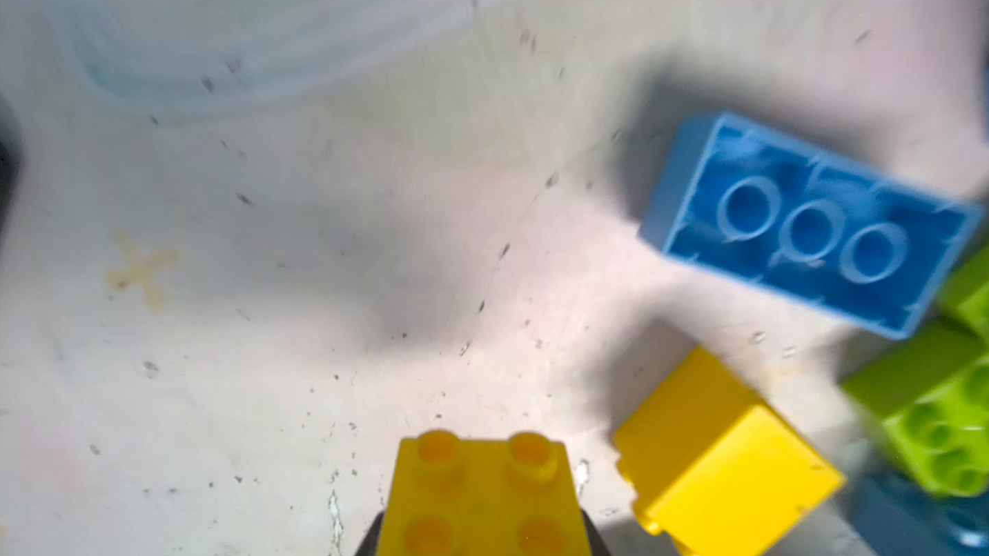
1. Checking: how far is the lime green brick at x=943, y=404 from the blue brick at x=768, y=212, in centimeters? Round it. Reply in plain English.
About 8 cm, straight-line.
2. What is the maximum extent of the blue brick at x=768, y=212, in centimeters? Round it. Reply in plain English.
Approximately 7 cm.
